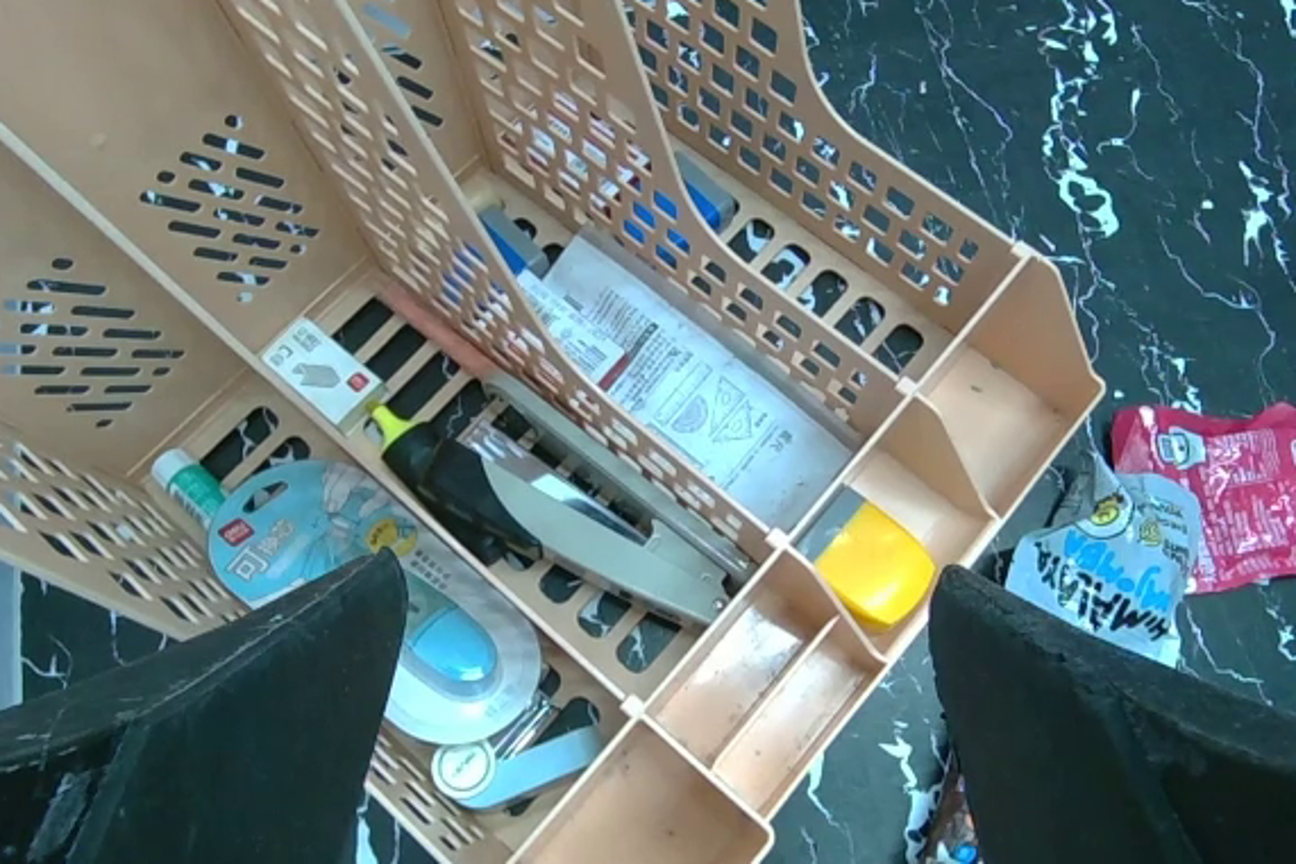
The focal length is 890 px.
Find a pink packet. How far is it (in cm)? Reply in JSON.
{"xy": [1260, 475], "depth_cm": 41.2}
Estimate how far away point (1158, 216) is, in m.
0.47
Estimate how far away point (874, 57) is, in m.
0.50
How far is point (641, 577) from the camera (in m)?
0.38
